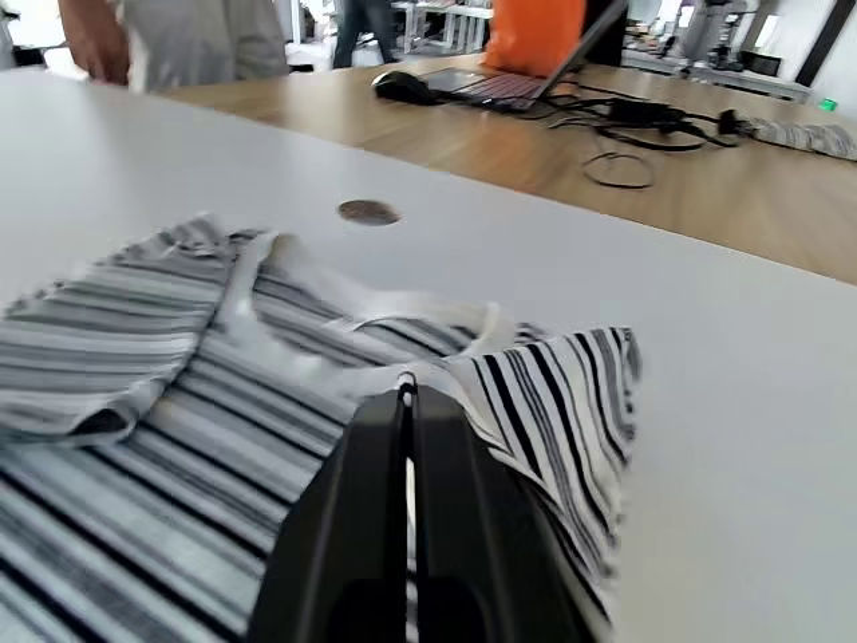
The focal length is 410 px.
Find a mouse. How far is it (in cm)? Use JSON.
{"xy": [394, 86], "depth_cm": 60.4}
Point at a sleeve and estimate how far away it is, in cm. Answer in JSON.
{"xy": [94, 347], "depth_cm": 16.2}
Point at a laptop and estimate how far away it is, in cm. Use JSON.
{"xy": [516, 93], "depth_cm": 68.5}
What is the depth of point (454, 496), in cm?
6.4
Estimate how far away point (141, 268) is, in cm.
19.5
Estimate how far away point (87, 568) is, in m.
0.109
